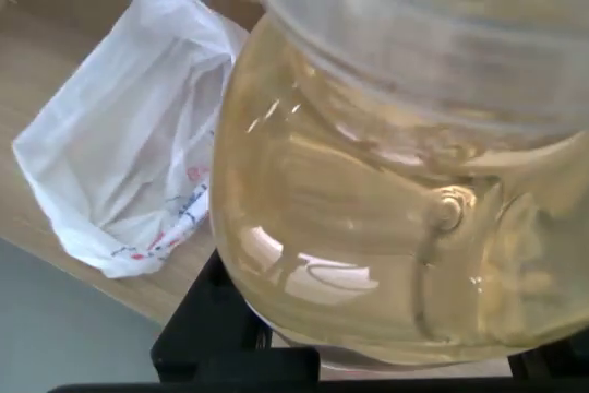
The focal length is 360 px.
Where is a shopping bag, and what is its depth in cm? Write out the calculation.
Pixel: (116, 187)
Edge pixels: (58, 238), (238, 27)
Span in pixels = √((238 - 58)² + (238 - 27)²) = 277 px
Physical span ≈ 32.4 cm
Distance = focal length · physical span / span in pixels = 360 · 32.4 / 277 = 42.1 cm
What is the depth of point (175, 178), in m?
0.475
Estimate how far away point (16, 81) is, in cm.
57.8
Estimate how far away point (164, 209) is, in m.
0.464
